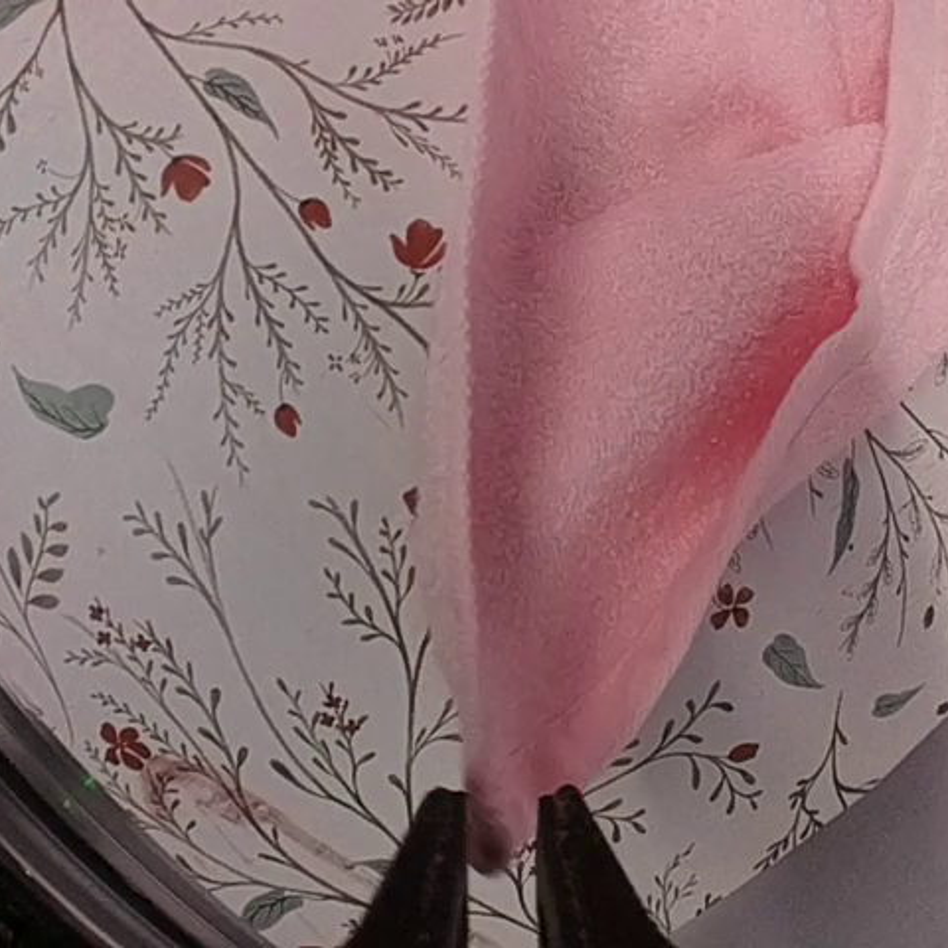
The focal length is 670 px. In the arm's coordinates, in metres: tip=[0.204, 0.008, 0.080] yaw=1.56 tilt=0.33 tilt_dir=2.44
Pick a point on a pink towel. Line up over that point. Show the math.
Pink towel: pixel (751, 206)
Where the gripper would land: (436, 630)
Offset right in the image ≈ 0.078 m
Offset up in the image ≈ 0.102 m
Image right, in the arm's axes = (cos(yaw), sin(yaw)) = (cos(1.56), sin(1.56)) = (0.011, 1.000)
Image up, in the arm's axes = (-sin(yaw), cos(yaw)) = (-1.000, 0.011)
Move = offset right · image right + offset up · image up = 0.078 · (0.011, 1.000) + 0.102 · (-1.000, 0.011) = (-0.101, 0.079) m
New position = tip + move = (0.204, 0.008) + (-0.101, 0.079) = (0.103, 0.087) m
Distance to move = √((-0.101)² + 0.079²) = 0.128 m
Already lined up (within 0.02 m)? 0.128 ≥ 0.02, so no
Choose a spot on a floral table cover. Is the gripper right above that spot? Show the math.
Floral table cover: pixel (158, 226)
Where the gripper would land: (436, 630)
Offset right in the image ≈ -0.060 m
Offset up in the image ≈ 0.100 m
Image right, in the arm's axes = (cos(yaw), sin(yaw)) = (cos(1.56), sin(1.56)) = (0.011, 1.000)
Image up, in the arm's axes = (-sin(yaw), cos(yaw)) = (-1.000, 0.011)
Move = offset right · image right + offset up · image up = -0.060 · (0.011, 1.000) + 0.100 · (-1.000, 0.011) = (-0.101, -0.059) m
New position = tip + move = (0.204, 0.008) + (-0.101, -0.059) = (0.103, -0.051) m
Distance to move = √((-0.101)² + (-0.059)²) = 0.117 m
Lined up (within 0.02 m)? 0.117 ≥ 0.02, so no
